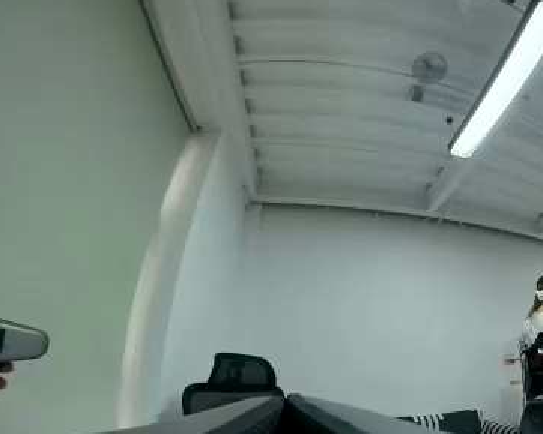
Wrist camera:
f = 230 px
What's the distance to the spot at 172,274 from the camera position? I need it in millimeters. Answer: 1075 mm
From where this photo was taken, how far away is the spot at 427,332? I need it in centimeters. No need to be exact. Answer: 171 cm
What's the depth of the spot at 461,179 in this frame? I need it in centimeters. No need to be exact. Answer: 186 cm
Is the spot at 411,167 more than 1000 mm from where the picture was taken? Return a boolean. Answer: true
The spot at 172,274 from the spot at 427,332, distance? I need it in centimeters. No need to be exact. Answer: 226 cm
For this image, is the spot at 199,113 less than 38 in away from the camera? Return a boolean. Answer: false
